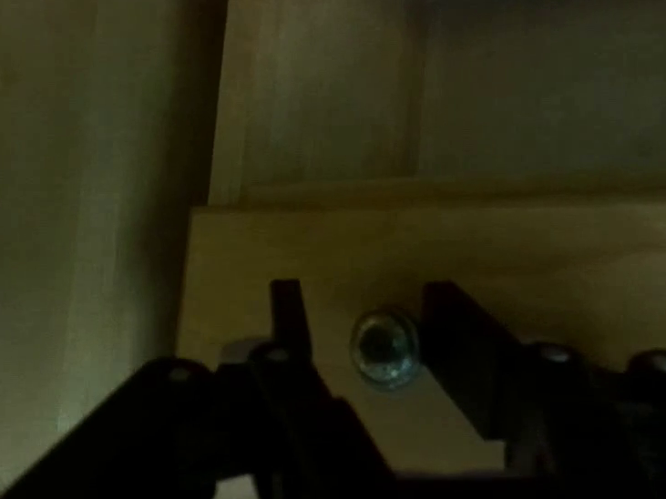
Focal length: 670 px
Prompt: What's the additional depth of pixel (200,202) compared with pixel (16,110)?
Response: Close to 3.4 inches.

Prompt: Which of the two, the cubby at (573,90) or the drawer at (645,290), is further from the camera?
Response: Farther: the cubby

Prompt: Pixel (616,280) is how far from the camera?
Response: Roughly 6.3 inches.

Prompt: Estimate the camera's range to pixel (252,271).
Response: Somewhere near 8.8 inches.

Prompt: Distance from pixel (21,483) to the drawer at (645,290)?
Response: I get 5.2 inches.

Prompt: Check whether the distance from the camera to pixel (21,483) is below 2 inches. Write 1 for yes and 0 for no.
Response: 0

